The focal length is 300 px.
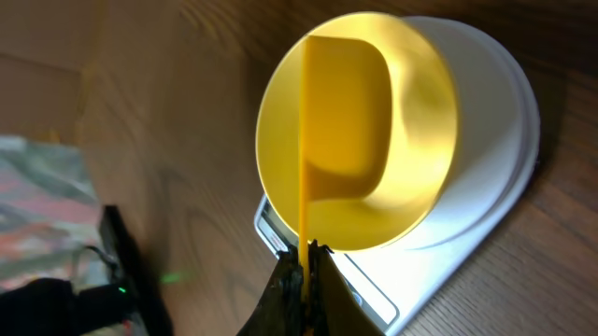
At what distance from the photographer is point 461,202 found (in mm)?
154

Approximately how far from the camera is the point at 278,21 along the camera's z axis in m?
0.303

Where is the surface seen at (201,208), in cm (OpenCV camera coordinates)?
(-12.1, 5.4, 38.6)

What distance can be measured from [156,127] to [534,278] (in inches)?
19.31

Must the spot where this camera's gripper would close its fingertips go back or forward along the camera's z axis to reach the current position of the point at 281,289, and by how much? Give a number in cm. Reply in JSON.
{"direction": "back", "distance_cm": 2.5}

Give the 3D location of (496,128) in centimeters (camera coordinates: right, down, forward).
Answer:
(9.6, -1.8, 14.4)

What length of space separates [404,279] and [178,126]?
1.189ft

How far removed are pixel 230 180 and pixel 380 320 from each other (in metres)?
0.215

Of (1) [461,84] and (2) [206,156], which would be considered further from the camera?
(2) [206,156]

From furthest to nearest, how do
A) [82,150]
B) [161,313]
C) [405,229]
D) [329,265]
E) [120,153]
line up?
[82,150]
[120,153]
[161,313]
[405,229]
[329,265]

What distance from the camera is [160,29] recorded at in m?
0.486

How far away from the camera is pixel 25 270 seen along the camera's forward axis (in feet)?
3.155

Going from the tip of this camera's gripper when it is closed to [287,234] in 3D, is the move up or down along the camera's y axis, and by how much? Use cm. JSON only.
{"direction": "down", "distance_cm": 2.4}

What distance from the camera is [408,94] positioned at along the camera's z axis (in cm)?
14.8

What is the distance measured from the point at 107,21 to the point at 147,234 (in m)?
0.497

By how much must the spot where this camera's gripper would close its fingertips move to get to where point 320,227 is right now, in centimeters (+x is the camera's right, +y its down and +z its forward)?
(1.3, -0.1, 7.2)

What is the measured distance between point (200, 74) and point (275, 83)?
0.252 meters

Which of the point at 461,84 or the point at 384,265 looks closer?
the point at 461,84

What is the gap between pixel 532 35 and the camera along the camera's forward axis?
0.549 ft

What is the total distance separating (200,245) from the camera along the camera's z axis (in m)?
0.385

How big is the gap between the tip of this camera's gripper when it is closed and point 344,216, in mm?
85

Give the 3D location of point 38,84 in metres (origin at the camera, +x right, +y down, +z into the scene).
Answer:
(-0.606, -0.193, 0.707)

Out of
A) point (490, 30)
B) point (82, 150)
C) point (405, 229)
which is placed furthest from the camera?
point (82, 150)

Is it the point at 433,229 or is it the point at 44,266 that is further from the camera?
the point at 44,266

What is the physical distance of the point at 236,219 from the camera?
0.337 metres

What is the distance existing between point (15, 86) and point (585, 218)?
97.1 centimetres

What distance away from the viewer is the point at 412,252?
18.3cm
